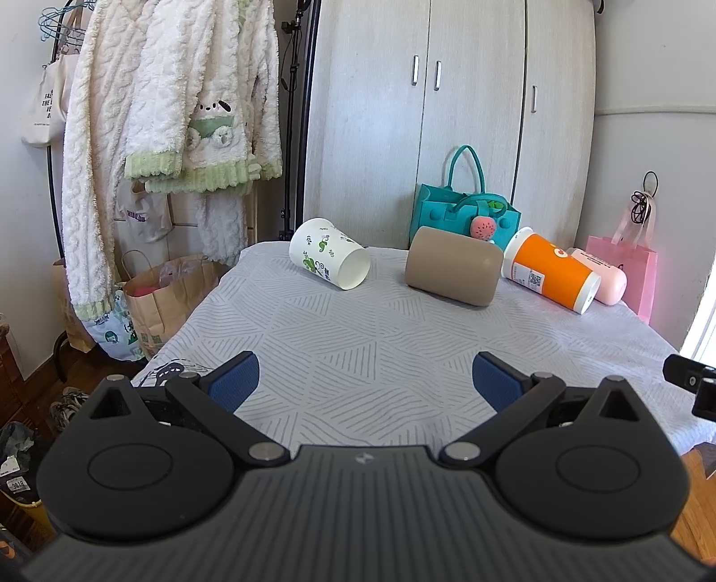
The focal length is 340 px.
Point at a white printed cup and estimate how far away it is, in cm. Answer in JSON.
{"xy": [321, 249], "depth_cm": 37.7}
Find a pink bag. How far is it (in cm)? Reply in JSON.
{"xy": [622, 251], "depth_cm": 80.2}
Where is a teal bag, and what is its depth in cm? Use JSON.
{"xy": [443, 209], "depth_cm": 84.0}
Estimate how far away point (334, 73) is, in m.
0.86
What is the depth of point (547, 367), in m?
0.27
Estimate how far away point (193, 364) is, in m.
0.23
